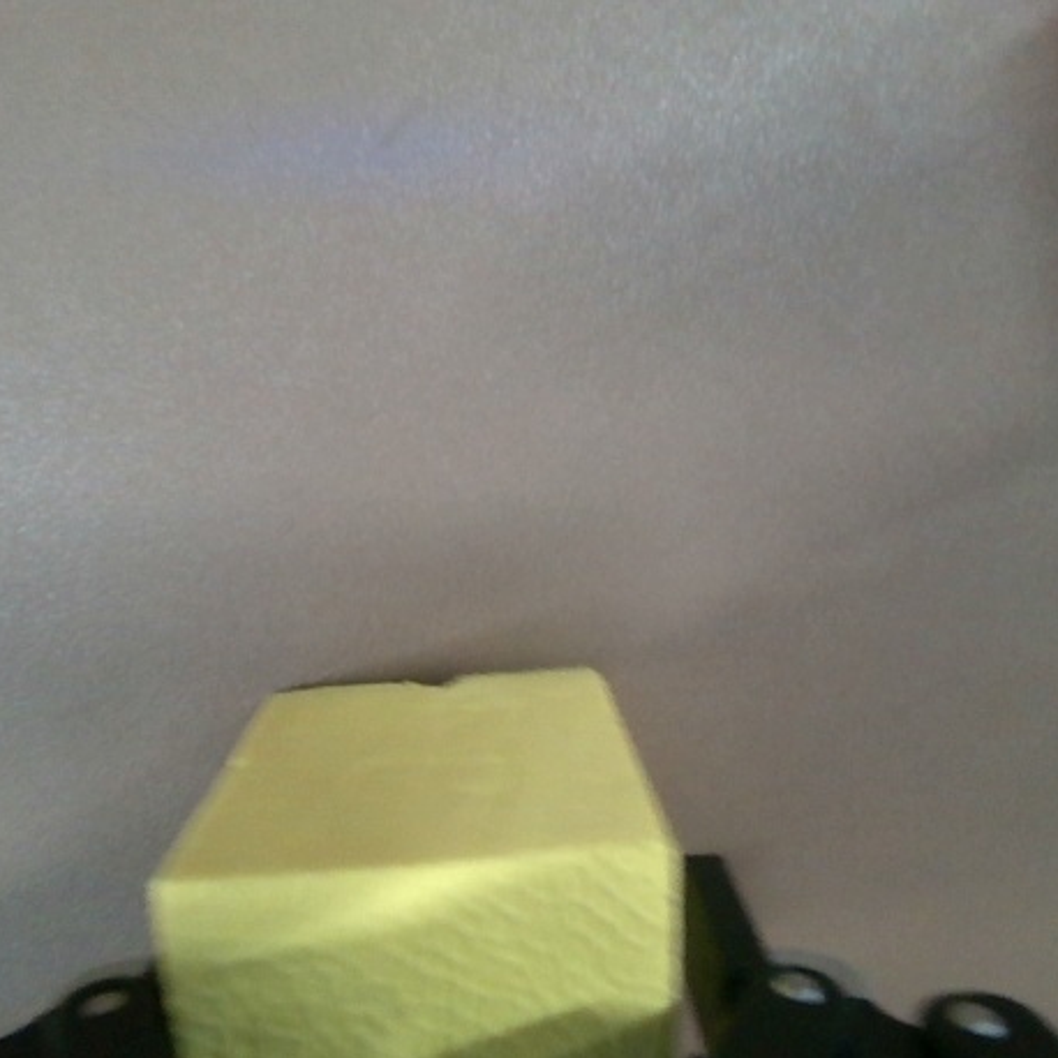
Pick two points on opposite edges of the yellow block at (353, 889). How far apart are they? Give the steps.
Actual size ≈ 5.7 cm
Endpoints: (151, 889), (677, 889)
Size in pixels = 677 − 151 = 526 px
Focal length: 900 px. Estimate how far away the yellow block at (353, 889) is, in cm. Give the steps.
Distance = focal length × actual size ÷ size in pixels = 900 × 5.7 ÷ 526 = 9.8 cm
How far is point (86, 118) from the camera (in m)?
0.138
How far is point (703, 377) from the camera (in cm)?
15.4
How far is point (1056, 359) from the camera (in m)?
0.158
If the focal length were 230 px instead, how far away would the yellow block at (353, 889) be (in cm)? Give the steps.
Distance = focal length × actual size ÷ size in pixels = 230 × 5.7 ÷ 526 = 2.5 cm
